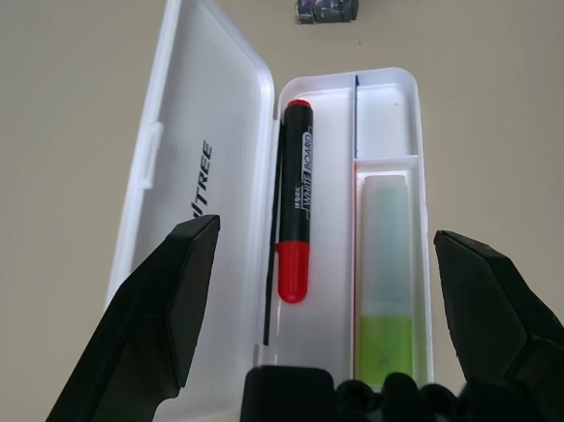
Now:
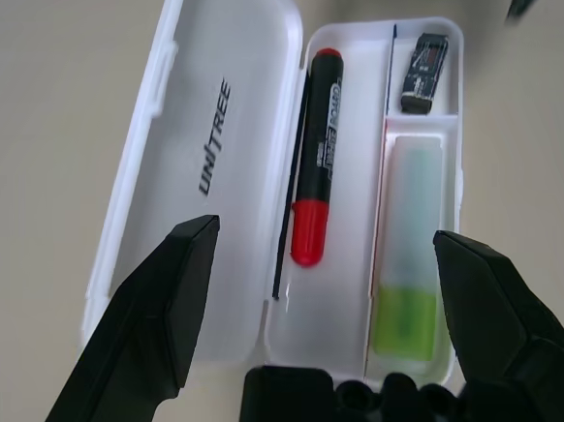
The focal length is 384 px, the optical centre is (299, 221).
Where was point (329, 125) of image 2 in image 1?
[304, 170]
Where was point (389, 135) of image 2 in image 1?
[359, 175]
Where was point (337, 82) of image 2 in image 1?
[308, 130]
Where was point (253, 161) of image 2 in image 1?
[237, 210]
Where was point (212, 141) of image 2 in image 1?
[198, 198]
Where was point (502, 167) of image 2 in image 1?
[462, 198]
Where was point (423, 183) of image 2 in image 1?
[393, 217]
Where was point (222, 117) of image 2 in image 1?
[206, 175]
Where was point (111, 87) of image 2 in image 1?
[100, 145]
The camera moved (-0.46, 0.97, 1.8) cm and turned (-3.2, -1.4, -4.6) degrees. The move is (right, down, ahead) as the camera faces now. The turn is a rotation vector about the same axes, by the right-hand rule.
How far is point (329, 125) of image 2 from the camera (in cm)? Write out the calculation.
Same point in image 1: (304, 170)
Lens distortion: small
Without the rotation = (304, 170) rotated by (3.2, 1.4, 4.6) degrees = (318, 149)
Shift in y = 149 − 125 = 24 px
Pixels from centre = 149 − 221 = -72 px
Depth = (focal length × move down − pixels from centre × move ahead) / shift = (384 × 0.97 − (-72) × 1.8) / 24 = (372.48 − (-129.6)) / 24 = 502.08 / 24 = 20.9 cm
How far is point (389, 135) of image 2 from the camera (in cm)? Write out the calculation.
Same point in image 1: (359, 175)
Lens distortion: small
Without the rotation = (359, 175) rotated by (3.2, 1.4, 4.6) degrees = (374, 158)
Shift in y = 158 − 135 = 23 px
Pixels from centre = 158 − 221 = -63 px
Depth = (focal length × move down − pixels from centre × move ahead) / shift = (384 × 0.97 − (-63) × 1.8) / 23 = (372.48 − (-113.4)) / 23 = 485.88 / 23 = 21.1 cm
